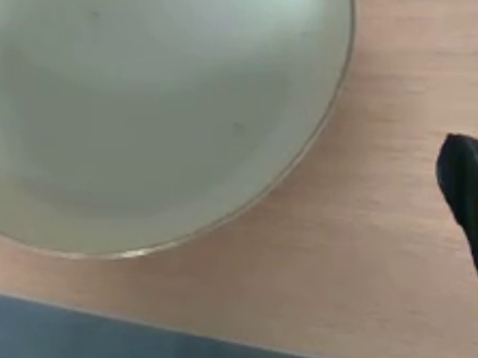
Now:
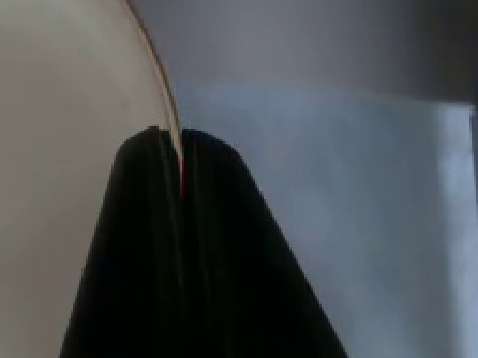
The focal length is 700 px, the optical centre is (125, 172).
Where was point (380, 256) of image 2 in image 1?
out of view
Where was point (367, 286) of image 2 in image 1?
out of view
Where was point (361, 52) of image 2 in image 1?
hidden
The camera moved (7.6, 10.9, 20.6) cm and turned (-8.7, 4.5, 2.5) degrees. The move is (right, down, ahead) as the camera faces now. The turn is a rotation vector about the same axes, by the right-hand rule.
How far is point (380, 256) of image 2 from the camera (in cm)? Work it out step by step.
Match in image 1: out of view, so can't triangulate
Depth by eye ~ 69.4 cm
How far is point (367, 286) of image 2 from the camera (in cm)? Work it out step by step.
Match in image 1: out of view, so can't triangulate
Depth by eye ~ 69.8 cm
